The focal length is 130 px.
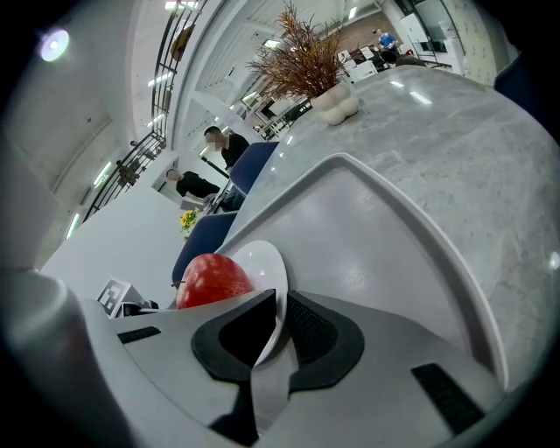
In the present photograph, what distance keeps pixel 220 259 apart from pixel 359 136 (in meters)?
0.281

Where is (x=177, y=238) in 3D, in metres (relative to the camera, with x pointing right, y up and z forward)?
(-1.951, -0.206, 2.124)

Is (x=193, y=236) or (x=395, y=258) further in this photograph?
(x=193, y=236)

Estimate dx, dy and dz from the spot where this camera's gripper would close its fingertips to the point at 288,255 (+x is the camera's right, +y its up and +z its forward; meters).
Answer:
(0.016, 0.022, 0.041)

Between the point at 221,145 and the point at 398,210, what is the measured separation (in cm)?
167.5

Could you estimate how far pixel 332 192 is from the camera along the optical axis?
14.4 centimetres

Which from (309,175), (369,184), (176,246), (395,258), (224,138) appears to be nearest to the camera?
(395,258)

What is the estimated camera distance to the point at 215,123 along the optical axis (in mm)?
3949

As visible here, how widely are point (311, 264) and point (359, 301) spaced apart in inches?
2.12

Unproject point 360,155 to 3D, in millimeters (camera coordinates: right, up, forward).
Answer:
(115, 105, 161)

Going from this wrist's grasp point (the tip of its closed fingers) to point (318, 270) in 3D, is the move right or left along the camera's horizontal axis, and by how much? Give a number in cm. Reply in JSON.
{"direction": "right", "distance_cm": 4.1}

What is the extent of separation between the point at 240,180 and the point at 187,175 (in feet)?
6.704

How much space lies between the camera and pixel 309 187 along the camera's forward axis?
7.04 inches

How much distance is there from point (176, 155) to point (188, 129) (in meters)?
0.927

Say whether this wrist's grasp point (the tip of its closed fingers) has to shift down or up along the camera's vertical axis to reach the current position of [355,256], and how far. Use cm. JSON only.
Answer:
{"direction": "up", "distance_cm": 3.0}

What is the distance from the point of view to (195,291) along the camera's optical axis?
0.336ft

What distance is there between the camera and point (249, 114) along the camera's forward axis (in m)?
2.058

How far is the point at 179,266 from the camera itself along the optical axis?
1.253ft

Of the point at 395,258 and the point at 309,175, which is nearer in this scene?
the point at 395,258

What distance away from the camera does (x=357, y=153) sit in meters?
0.167

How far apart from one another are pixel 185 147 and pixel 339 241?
544.7cm

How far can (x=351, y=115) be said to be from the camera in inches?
9.25

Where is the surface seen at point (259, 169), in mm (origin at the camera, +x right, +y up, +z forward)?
(-96, 264, 566)

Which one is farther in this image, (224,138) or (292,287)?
(224,138)

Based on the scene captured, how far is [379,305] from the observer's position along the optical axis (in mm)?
67

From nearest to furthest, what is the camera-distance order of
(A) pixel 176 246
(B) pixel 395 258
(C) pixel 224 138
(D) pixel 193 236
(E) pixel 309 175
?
1. (B) pixel 395 258
2. (E) pixel 309 175
3. (D) pixel 193 236
4. (C) pixel 224 138
5. (A) pixel 176 246

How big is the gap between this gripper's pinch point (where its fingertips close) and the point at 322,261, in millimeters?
51
